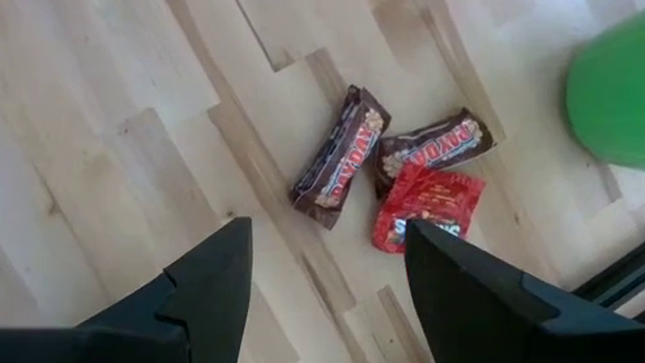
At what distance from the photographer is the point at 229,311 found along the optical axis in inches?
3.08

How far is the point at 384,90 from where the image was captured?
1.069 ft

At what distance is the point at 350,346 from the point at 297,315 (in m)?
0.05

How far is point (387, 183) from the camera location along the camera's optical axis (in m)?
0.32

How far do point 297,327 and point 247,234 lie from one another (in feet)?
0.80

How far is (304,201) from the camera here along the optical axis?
30.0 cm

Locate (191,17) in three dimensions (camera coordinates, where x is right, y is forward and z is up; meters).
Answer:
(-0.092, 0.291, 0.115)

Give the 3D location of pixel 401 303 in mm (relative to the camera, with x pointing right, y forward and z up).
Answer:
(61, 339, -95)

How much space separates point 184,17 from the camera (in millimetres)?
290

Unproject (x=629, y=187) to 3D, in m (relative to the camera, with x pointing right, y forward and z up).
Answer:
(0.266, 0.380, -0.005)

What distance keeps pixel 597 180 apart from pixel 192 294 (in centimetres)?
39.9

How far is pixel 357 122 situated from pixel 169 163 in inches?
5.32

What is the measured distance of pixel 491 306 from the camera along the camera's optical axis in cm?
7.3

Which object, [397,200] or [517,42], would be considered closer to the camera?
[397,200]

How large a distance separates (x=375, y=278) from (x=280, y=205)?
94mm

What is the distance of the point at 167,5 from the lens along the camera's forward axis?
0.940ft

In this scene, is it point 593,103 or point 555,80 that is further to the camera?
point 555,80

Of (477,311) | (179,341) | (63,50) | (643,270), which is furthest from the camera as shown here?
(643,270)

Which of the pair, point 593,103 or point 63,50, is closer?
point 63,50

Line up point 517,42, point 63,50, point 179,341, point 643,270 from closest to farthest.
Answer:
point 179,341
point 63,50
point 517,42
point 643,270

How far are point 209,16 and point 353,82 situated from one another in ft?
0.38

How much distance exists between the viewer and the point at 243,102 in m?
0.30

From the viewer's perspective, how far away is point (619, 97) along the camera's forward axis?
293mm
